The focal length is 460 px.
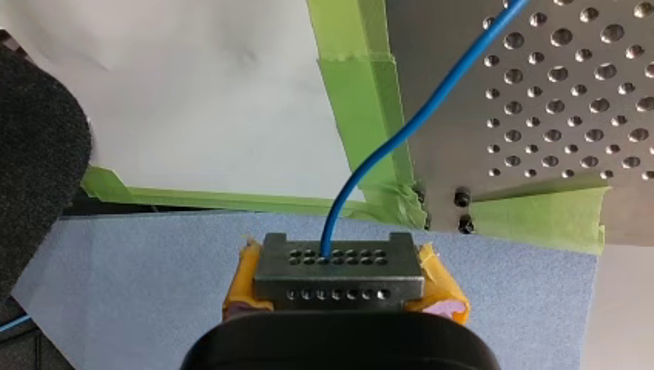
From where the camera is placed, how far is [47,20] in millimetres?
313

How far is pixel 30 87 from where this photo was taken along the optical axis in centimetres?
35.3

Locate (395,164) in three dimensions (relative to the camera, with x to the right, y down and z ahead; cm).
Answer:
(4.5, -2.3, 31.2)

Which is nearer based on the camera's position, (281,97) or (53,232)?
(281,97)

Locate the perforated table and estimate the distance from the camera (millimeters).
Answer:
[556,100], 242 millimeters

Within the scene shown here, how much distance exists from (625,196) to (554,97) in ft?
0.29

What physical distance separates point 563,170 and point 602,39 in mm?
87

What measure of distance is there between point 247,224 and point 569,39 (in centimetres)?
30.4

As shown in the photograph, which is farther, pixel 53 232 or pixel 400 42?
pixel 53 232

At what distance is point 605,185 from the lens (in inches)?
10.80

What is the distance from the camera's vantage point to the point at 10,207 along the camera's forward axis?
0.34 meters

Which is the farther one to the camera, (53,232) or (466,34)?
(53,232)

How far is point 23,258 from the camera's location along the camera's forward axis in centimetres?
35.9

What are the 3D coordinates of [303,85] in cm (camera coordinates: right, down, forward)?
(-1.6, -6.9, 28.3)

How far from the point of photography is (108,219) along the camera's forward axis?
0.47 metres

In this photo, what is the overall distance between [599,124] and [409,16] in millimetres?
115

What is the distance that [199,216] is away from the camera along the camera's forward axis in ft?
1.45

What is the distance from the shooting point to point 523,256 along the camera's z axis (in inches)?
15.68

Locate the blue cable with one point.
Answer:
[386, 147]
